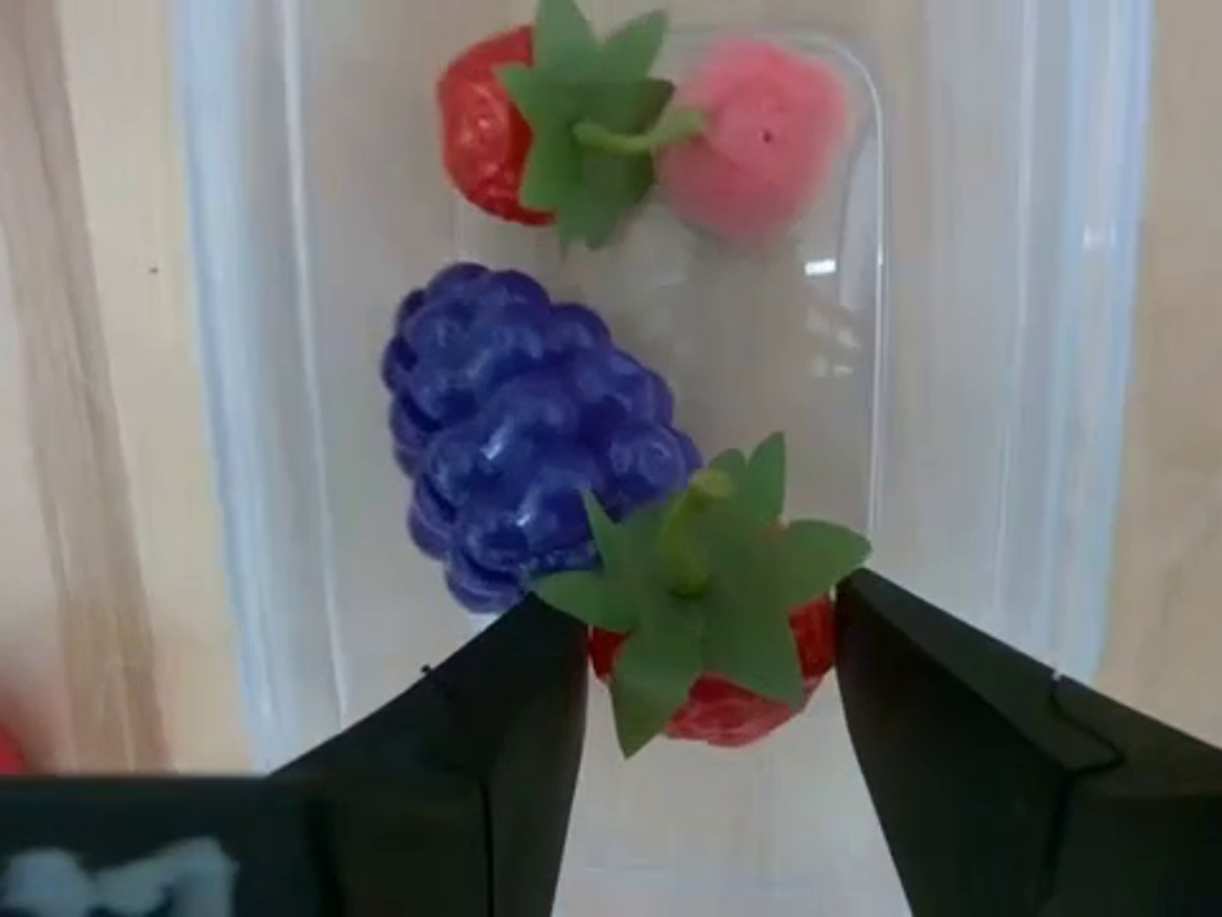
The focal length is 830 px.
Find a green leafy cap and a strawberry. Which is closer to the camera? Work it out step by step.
Green leafy cap: pixel (696, 587), depth ≈ 9.7 cm
Strawberry: pixel (487, 136), depth ≈ 12.8 cm
Compare the depths: 9.7 < 12.8
Closer to the camera: green leafy cap
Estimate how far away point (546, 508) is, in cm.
11.9
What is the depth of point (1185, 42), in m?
0.141
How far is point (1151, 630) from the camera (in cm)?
16.0
